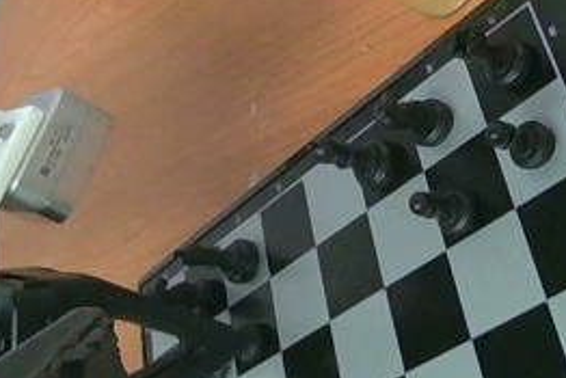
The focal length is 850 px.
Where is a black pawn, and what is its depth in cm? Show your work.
Position in the image: (530, 143)
Edges: (489, 144), (554, 144)
Size in the image = 554 - 489 = 65 px
Physical size ~ 2.1 cm
Depth = focal length * physical size / size in the image = 850 * 2.1 / 65 = 27.5 cm
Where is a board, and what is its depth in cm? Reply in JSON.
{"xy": [424, 333], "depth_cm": 28.8}
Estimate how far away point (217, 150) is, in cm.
44.8
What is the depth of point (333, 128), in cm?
35.3
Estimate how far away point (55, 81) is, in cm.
64.6
